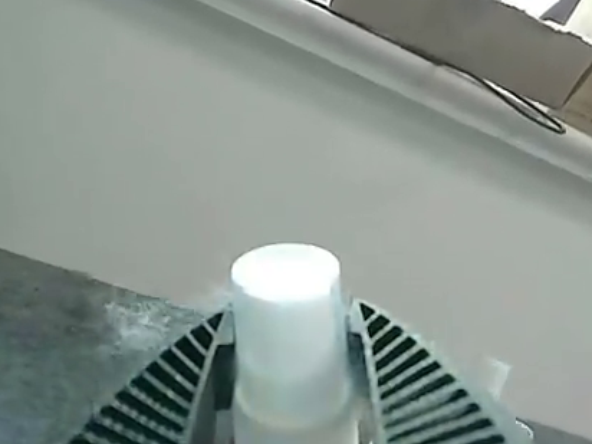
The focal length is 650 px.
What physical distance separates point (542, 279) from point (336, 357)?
495 millimetres

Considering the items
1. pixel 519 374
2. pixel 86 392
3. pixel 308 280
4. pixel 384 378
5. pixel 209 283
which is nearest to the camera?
pixel 384 378

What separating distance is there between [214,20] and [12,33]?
0.450 ft

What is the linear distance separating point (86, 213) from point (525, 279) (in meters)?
0.371

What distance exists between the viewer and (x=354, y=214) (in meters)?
0.523

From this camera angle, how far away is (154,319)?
1.741 feet

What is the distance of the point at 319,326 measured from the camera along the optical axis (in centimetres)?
11.9

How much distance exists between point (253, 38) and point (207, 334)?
1.228 ft

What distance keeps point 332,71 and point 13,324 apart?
0.295 m

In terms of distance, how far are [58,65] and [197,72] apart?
96 mm

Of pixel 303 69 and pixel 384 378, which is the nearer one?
pixel 384 378

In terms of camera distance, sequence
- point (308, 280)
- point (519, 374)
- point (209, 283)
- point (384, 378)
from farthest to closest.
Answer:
1. point (519, 374)
2. point (209, 283)
3. point (308, 280)
4. point (384, 378)

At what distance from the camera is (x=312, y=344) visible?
119 millimetres

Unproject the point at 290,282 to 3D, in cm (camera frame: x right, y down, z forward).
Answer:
(-0.1, 1.1, 12.1)

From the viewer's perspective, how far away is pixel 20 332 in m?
0.459

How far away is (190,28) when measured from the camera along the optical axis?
0.454 m

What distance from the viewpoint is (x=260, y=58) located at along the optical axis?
46.7 centimetres

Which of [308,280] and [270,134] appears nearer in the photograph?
[308,280]

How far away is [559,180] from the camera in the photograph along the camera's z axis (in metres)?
0.537

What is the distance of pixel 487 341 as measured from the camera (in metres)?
0.589

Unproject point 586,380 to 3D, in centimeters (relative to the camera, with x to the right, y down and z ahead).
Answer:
(27.6, 15.0, 62.2)

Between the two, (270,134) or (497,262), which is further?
(497,262)

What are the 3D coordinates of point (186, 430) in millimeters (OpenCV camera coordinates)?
(-16, 31, 95)
